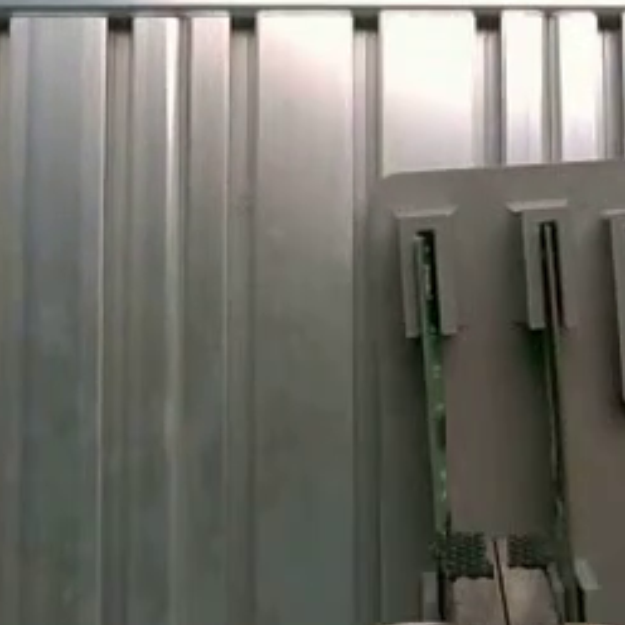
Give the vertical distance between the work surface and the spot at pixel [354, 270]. It's 0 millimeters up.
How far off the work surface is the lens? The camera is at 317 millimeters.
